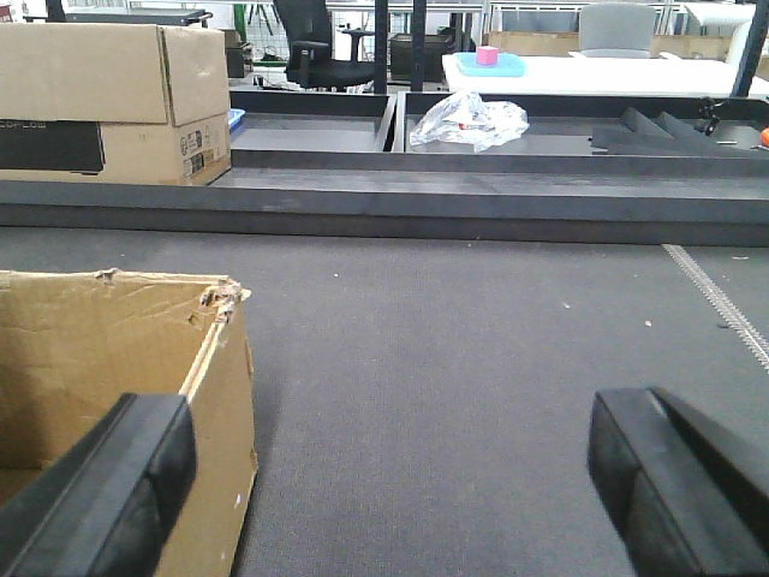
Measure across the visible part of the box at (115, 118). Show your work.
Actual size ~ 22.8 cm
Opposite edges: (115, 24), (115, 182)
Size in pixels = 182 - 24 = 158 px
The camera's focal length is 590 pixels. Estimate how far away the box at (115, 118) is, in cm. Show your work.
Distance = focal length * actual size / size in pixels = 590 * 22.8 / 158 = 85.1 cm
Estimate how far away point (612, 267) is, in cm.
83.1
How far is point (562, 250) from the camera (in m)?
0.872
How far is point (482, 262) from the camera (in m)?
0.839
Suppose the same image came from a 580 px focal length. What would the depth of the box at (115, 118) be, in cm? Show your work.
Distance = focal length * actual size / size in pixels = 580 * 22.8 / 158 = 83.7 cm
